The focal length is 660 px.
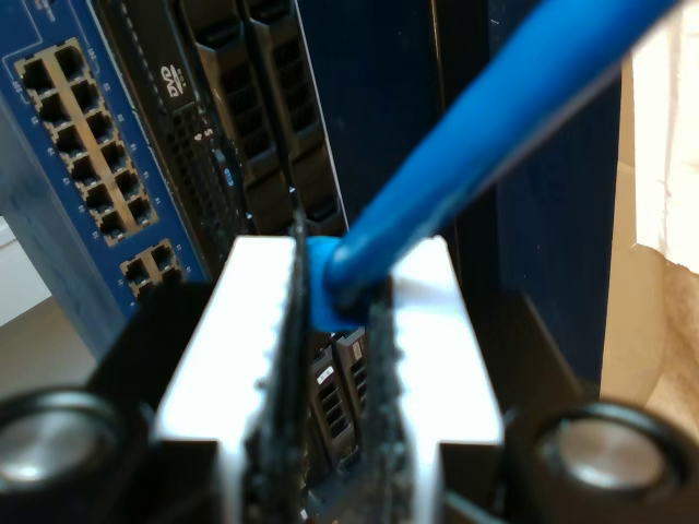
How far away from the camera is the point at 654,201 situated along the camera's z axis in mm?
339

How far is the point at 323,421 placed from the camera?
436 mm

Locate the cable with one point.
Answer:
(481, 131)

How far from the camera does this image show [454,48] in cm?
37.2

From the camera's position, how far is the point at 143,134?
0.28m

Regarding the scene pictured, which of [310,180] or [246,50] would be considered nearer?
[246,50]

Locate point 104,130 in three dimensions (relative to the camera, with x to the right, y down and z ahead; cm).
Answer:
(-10.4, -5.3, 27.6)

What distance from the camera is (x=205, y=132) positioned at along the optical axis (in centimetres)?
29.4

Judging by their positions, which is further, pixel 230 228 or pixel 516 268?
pixel 516 268

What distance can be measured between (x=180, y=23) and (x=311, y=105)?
0.242 feet

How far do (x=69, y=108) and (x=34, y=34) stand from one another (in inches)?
1.18

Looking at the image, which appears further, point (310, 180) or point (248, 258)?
point (310, 180)

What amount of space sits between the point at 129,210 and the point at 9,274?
2886mm

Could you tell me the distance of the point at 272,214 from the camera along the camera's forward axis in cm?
34.0

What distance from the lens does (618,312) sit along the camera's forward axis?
1.330 feet

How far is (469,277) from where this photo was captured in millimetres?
508

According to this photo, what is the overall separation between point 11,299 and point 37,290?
4.38 inches

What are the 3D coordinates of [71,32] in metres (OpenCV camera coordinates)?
(-0.107, -0.085, 0.251)
